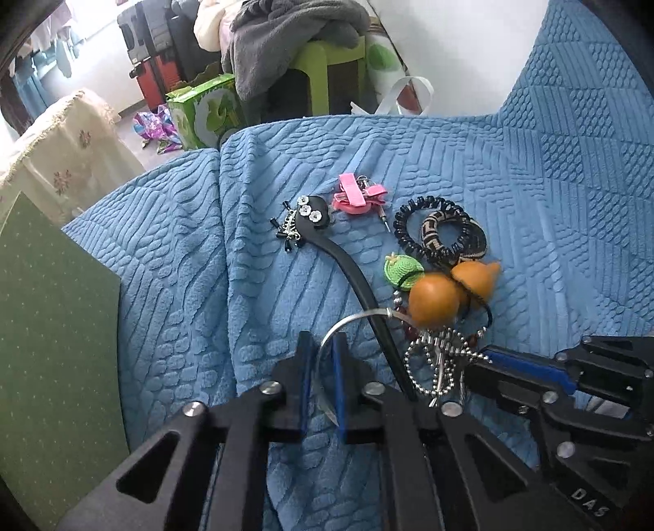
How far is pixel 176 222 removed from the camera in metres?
0.15

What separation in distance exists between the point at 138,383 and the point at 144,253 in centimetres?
9.8

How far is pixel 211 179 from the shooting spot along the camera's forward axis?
17.8cm

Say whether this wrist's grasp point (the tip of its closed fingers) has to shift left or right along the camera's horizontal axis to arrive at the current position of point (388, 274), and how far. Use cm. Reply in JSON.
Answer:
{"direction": "right", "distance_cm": 3.8}

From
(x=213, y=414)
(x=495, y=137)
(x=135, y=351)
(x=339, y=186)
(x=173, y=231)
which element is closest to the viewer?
(x=213, y=414)

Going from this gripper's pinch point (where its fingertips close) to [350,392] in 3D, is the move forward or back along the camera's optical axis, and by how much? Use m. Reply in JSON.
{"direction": "back", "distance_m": 0.051}

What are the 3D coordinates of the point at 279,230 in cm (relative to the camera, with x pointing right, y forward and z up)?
(-2.7, 16.0, 2.8)

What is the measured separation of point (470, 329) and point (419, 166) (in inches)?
5.77

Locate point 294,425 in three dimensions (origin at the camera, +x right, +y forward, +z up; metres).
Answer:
(-0.008, 0.067, -0.046)

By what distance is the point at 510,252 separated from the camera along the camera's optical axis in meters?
0.16

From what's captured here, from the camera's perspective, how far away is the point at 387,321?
0.440 feet

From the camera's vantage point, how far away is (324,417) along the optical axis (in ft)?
0.37

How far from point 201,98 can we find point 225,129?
13.8 cm

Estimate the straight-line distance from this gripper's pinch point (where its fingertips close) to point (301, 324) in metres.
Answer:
0.01

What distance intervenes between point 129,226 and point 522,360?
293 mm

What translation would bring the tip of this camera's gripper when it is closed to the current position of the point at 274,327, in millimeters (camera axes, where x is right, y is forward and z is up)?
(-25, 1, 7)

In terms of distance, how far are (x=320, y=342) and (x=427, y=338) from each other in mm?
56

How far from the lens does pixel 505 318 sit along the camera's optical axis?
0.14 meters

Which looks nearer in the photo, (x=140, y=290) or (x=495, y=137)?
(x=140, y=290)

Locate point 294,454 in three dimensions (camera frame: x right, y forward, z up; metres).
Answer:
(-0.013, 0.100, -0.088)

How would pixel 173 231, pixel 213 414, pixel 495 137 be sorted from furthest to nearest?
pixel 495 137, pixel 173 231, pixel 213 414

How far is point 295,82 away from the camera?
1.596ft

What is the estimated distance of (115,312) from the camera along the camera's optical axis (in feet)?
0.43

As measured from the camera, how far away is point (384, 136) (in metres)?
0.21

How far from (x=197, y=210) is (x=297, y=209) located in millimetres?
79

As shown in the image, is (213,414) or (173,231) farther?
(173,231)

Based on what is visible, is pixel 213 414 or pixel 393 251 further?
pixel 393 251
